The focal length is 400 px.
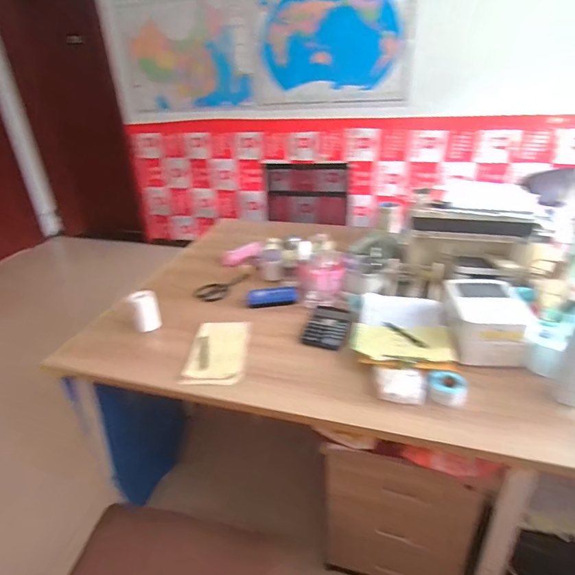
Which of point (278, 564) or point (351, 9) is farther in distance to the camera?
point (351, 9)

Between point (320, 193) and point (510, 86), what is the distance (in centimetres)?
122.5

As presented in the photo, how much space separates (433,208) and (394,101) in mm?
1403

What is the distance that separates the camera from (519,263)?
1189mm

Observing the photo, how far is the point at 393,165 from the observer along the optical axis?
2492 millimetres

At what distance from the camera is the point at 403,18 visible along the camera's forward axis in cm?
209.7

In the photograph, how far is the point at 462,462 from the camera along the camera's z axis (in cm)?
85.6

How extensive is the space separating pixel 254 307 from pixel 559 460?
83.8cm

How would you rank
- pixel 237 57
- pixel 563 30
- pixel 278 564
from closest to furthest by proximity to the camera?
1. pixel 278 564
2. pixel 563 30
3. pixel 237 57

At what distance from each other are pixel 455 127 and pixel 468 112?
17.1cm

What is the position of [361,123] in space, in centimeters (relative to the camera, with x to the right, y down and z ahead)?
(45.7, -101.9, 247.3)

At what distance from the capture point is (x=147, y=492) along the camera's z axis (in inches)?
58.56

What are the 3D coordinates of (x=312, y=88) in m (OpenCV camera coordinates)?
(0.156, -1.238, 2.487)

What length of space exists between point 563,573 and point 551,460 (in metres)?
0.482

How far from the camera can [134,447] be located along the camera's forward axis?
1.359 meters

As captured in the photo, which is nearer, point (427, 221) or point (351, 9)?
point (427, 221)

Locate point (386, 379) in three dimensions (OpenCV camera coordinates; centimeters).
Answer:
(21.3, 19.9, 85.9)

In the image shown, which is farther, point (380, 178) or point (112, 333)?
point (380, 178)

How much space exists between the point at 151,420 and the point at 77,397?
0.312 meters

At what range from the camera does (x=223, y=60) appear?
96.84 inches

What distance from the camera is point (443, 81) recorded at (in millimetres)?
2244

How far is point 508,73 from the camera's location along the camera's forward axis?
2129 mm

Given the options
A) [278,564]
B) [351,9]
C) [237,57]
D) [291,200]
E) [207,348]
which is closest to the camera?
[278,564]
